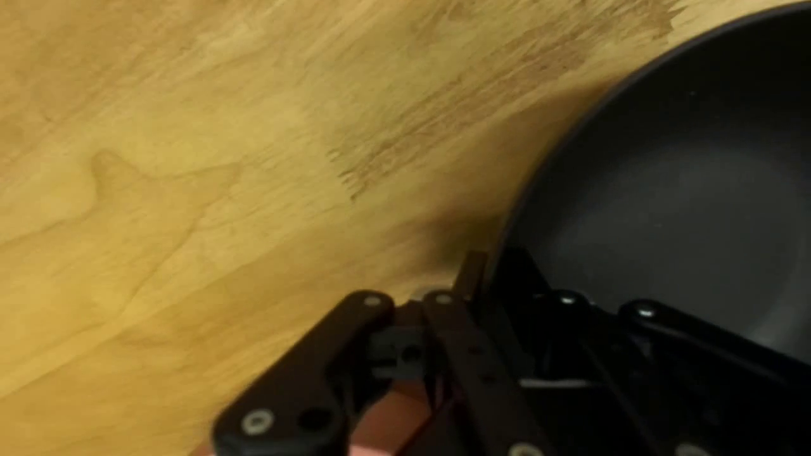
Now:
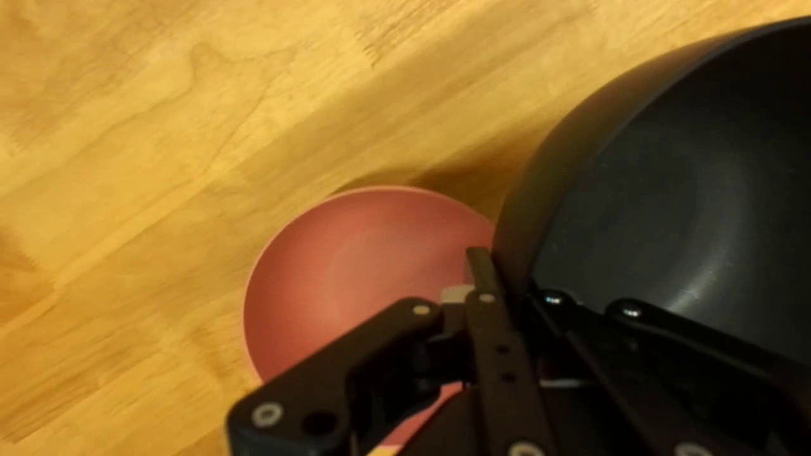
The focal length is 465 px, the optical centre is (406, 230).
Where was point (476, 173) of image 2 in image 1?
hidden
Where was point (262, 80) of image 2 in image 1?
[193, 206]
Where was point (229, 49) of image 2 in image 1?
[145, 161]
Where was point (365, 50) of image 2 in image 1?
[342, 177]
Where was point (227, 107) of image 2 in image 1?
[145, 237]
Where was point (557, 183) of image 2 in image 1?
moved
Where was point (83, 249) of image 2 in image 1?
out of view
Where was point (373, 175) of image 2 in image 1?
hidden
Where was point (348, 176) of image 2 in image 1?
hidden
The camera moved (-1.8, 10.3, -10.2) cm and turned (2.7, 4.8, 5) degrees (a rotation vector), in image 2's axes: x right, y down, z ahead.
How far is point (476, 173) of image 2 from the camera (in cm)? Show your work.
Match in image 1: hidden, so can't triangulate
Depth by eye ≈ 31.6 cm
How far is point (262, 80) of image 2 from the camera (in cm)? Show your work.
Match in image 1: (193, 206)
Lens distortion: small
Corrected for the turn = (193, 206) rotated by (-2.7, -4.8, -5) degrees = (144, 249)
Parallax in y = 249 − 80 = 169 px
Pixels from centre = 249 − 230 = 19 px
Depth = (focal length × move down − pixels from centre × move ahead) / parallax = (465 × 10.3 − 19 × (-10.2)) / 169 = (4789.5 − (-193.8)) / 169 = 4983.3 / 169 = 29.5 cm
